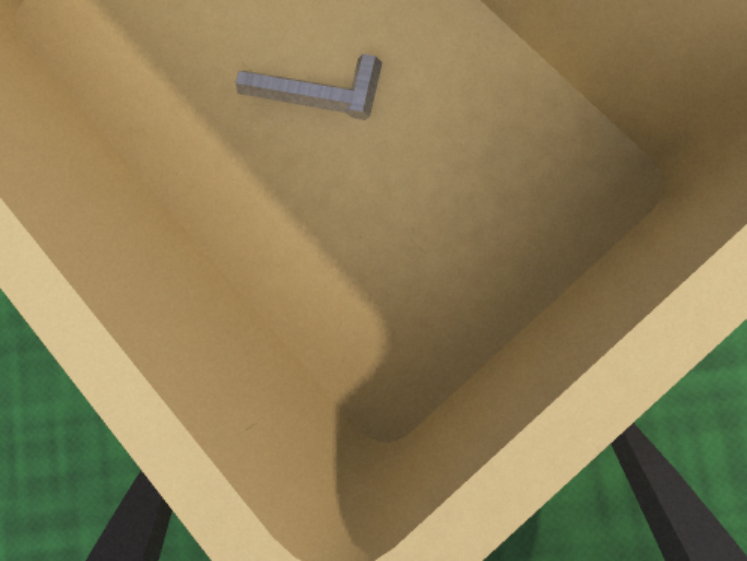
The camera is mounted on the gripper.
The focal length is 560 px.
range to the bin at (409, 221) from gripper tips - 6 centimetres
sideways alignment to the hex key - 2 centimetres left
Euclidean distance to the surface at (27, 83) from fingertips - 12 centimetres
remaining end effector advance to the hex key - 7 centimetres
